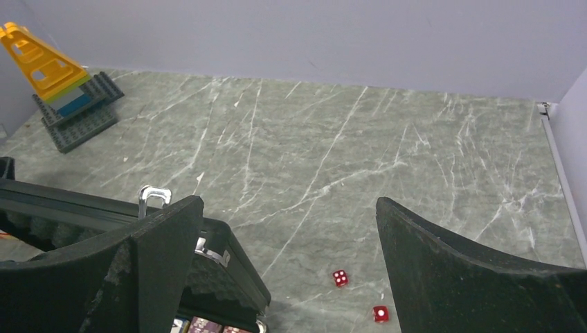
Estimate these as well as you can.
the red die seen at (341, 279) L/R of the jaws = right
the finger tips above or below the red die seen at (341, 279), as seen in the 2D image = above
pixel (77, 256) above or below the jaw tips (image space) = below
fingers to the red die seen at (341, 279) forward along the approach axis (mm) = 67
